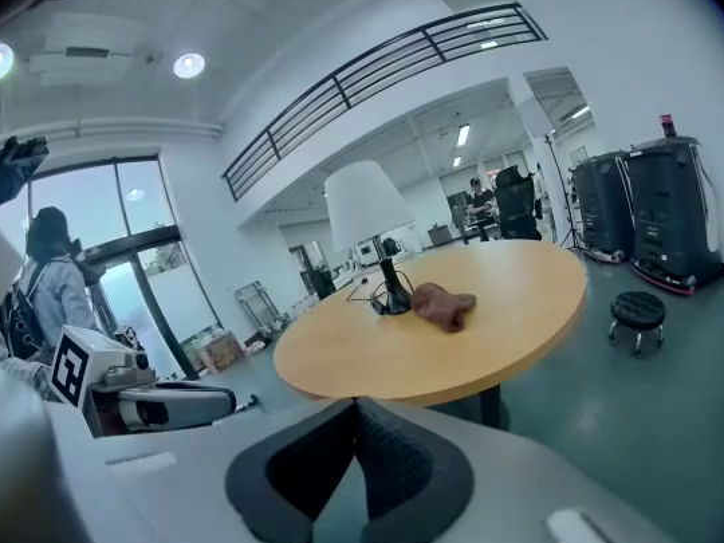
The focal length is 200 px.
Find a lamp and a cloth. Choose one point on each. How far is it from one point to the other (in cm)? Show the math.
Lamp: pixel (370, 203), depth ≈ 38.0 cm
Cloth: pixel (443, 303), depth ≈ 35.6 cm
Gap across the image ≈ 24.0 cm
Depth gap = 38.0 − 35.6 = 2.4 cm
Distance = √(gap across the image² + depth gap²) = √(24.0² + 2.4²) = 24.1 cm
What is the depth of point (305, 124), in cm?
254.4
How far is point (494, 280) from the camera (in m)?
0.427
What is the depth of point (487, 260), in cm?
57.5
